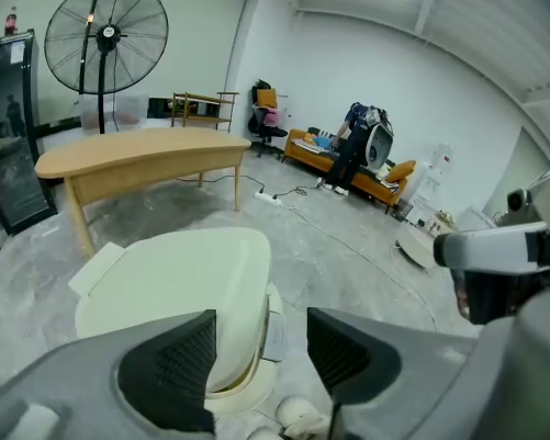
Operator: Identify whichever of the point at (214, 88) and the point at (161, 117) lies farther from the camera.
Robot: the point at (214, 88)
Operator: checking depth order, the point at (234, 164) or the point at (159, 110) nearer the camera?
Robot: the point at (234, 164)
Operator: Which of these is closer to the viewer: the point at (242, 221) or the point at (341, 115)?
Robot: the point at (242, 221)
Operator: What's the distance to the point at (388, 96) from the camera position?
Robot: 1.93 m
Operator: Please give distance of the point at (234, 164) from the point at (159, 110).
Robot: 1.50 m
